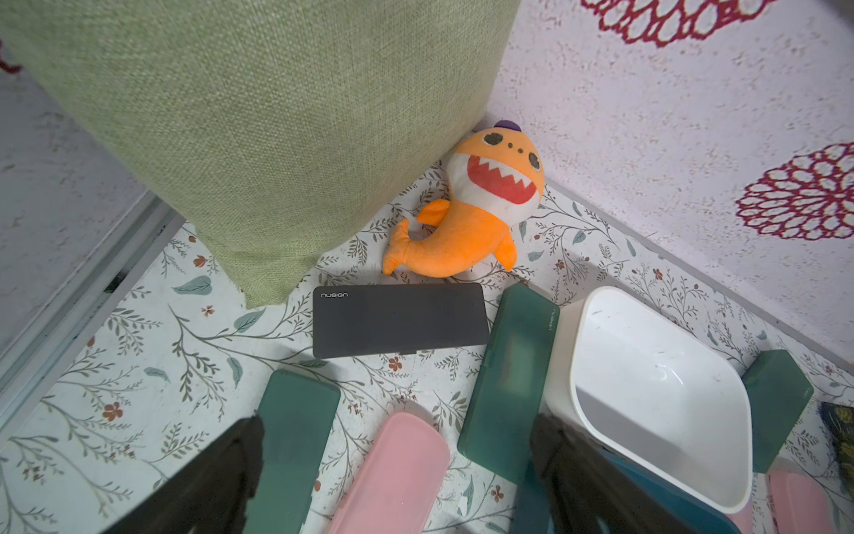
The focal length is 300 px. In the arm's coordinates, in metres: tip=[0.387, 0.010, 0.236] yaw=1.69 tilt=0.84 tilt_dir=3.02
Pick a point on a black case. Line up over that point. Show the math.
Black case: at (400, 326)
Going straight down, the gripper lands at: (348, 395)
Offset right in the picture ≈ 0.047 m
Offset up in the picture ≈ 0.063 m
Picture right, in the arm's axes = (cos(yaw), sin(yaw)) = (cos(1.69), sin(1.69)) = (-0.119, 0.993)
Picture up, in the arm's axes = (-sin(yaw), cos(yaw)) = (-0.993, -0.119)
Move = offset right × picture right + offset up × picture up = 0.047 × (-0.119, 0.993) + 0.063 × (-0.993, -0.119) = (-0.068, 0.039) m
Target = tip + move = (0.387, 0.010) + (-0.068, 0.039) = (0.319, 0.049) m
Distance to move = √((-0.068)² + 0.039²) = 0.078 m
Lined up before moving (within 0.02 m)? 0.078 ≥ 0.02, so no
